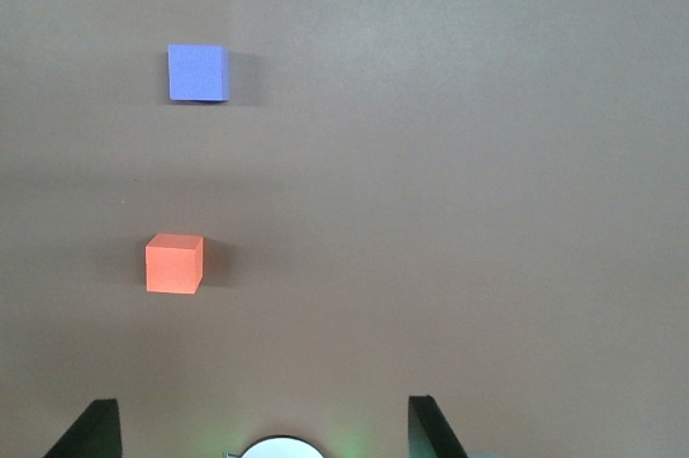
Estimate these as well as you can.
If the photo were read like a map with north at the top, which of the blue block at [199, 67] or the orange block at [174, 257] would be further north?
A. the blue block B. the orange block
A. the blue block
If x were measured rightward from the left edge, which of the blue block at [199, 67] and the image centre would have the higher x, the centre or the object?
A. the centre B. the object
A. the centre
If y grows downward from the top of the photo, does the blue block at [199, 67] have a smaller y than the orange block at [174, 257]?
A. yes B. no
A. yes
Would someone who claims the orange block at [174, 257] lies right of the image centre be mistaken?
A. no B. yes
B. yes
